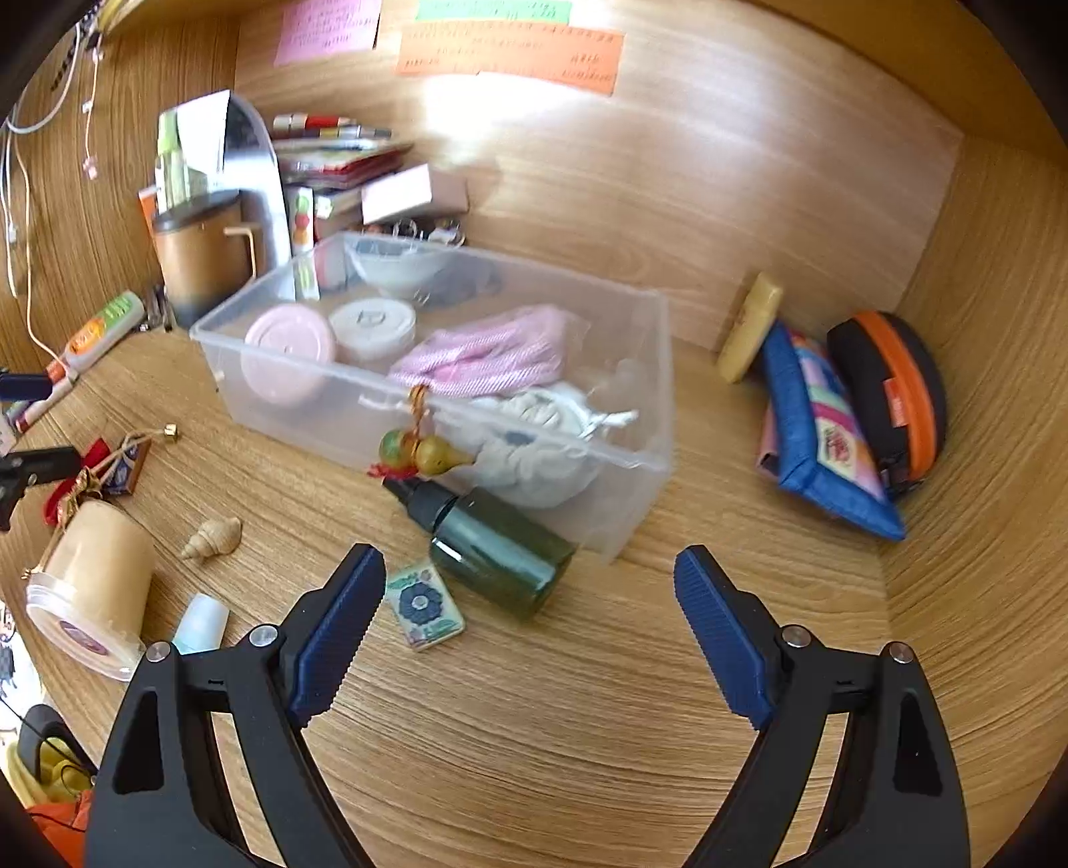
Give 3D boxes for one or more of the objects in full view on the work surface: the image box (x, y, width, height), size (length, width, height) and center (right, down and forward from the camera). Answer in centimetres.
- seashell: [180, 517, 62, 43], [4.0, 1.6, 1.5], [-16.3, 5.5, 15.8] cm

